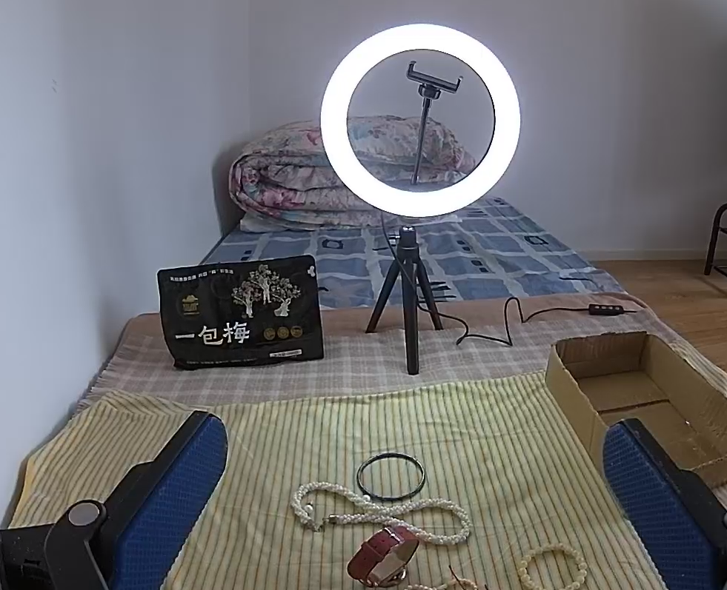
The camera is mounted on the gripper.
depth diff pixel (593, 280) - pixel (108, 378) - 34.3 centimeters
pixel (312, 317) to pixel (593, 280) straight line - 66.9 centimeters
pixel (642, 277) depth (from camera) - 176.6 centimeters
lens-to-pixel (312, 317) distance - 65.7 centimeters
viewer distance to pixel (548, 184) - 183.5 centimeters
